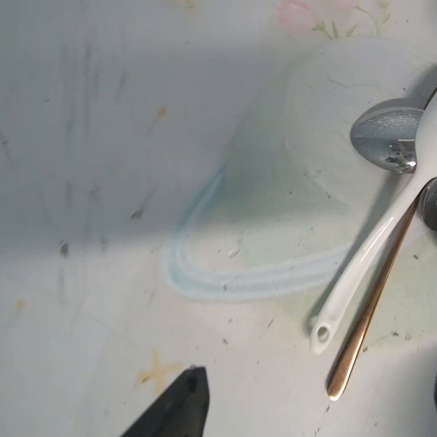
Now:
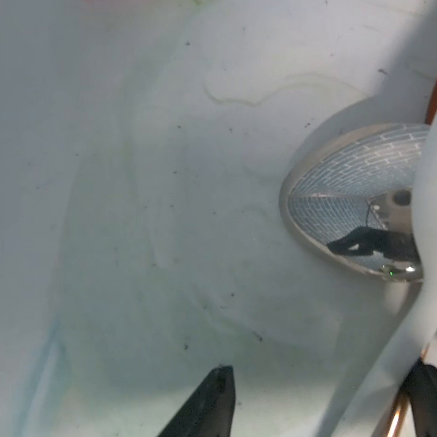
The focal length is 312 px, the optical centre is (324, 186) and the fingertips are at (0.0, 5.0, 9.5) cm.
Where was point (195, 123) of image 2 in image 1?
[318, 87]
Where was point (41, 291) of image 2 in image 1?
[220, 146]
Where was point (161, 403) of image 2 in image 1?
[270, 219]
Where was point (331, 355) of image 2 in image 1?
[361, 211]
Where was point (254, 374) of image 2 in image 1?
[322, 214]
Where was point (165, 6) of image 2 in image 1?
[315, 34]
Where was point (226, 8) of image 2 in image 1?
[342, 44]
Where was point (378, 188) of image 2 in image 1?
[393, 137]
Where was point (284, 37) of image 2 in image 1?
[365, 63]
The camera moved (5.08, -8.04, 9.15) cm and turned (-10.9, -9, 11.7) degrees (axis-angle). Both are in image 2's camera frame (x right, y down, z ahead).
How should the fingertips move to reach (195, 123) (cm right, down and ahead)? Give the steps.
In image 1: (318, 87)
Lens distortion: small
Corrected for the turn = (318, 87) rotated by (10.9, 9, -11.7) degrees = (340, 15)
Disparity in x = 340 - 195 = 145 px
Pixels from centre = 340 - 324 = 16 px
Depth = (focal length * move right - pixels from centre * move ahead) / disparity = (312 * 5.08 - 16 * 9.15) / 145 = (1584.96 - 146.4) / 145 = 1438.56 / 145 = 9.9 cm
Right of the camera = (x - centre x) * depth / focal length = (195 - 324) * 9.9 / 312 = -4.1 cm
Down from the camera = (y - centre y) * depth / focal length = (123 - 186) * 9.9 / 312 = -2.0 cm
From the fingertips = (right, down, depth) - fingertips = (-4.1, -2.0, 9.9) - (0.0, 5.0, 9.5) = (-4.1, -7.0, 0.4) cm
Between the fingers? no
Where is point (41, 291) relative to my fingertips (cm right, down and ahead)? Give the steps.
In image 1: (220, 146)
Lens distortion: small
Corrected for the turn = (220, 146) rotated by (10.9, 9, -11.7) degrees = (257, 104)
Disparity in x = 257 - 41 = 216 px
Pixels from centre = 257 - 324 = -67 px
Depth = (focal length * move right - pixels from centre * move ahead) / disparity = (312 * 5.08 - (-67) * 9.15) / 216 = (1584.96 - (-613.05)) / 216 = 2198.01 / 216 = 10.2 cm
Right of the camera ≈ -9.3 cm
Down from the camera ≈ 3.2 cm
From the fingertips = (right, down, depth) - fingertips = (-9.3, 3.2, 10.2) - (0.0, 5.0, 9.5) = (-9.3, -1.8, 0.7) cm
Between the fingers? no
